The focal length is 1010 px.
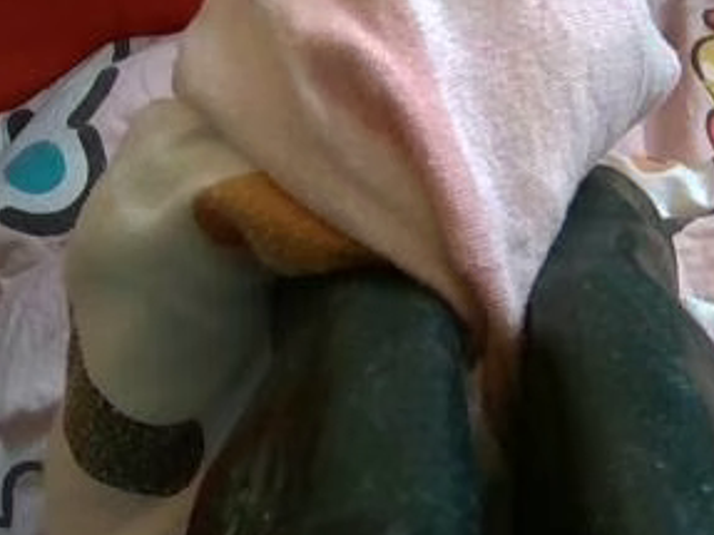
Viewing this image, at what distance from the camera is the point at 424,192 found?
0.231 feet

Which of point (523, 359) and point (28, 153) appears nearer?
point (523, 359)

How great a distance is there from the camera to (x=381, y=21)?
0.240ft

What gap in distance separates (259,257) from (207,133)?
12 millimetres

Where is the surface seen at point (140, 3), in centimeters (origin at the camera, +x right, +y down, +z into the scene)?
(-10.4, -12.8, 48.5)

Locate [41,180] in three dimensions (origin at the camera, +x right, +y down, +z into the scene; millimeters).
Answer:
(-138, -39, 449)

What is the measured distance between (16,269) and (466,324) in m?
0.396

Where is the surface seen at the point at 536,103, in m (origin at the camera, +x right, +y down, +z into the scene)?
(0.014, -0.013, 0.076)

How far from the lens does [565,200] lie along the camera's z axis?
0.077 m

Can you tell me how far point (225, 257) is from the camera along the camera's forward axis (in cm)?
8.2

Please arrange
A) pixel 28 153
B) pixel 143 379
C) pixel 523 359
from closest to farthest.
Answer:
pixel 523 359 < pixel 143 379 < pixel 28 153

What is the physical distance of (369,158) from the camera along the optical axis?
7.1 centimetres

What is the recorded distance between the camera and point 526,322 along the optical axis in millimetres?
71

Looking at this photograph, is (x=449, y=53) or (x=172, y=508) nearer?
(x=449, y=53)

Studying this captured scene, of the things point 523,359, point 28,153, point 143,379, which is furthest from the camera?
point 28,153

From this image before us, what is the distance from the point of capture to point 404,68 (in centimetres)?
7.2

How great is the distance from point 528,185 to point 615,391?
1.9cm

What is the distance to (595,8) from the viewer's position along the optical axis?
0.081 m

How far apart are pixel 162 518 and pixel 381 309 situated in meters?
0.054

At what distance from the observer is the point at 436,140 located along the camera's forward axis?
69 millimetres

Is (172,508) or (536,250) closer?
(536,250)

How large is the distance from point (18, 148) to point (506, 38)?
1.364ft
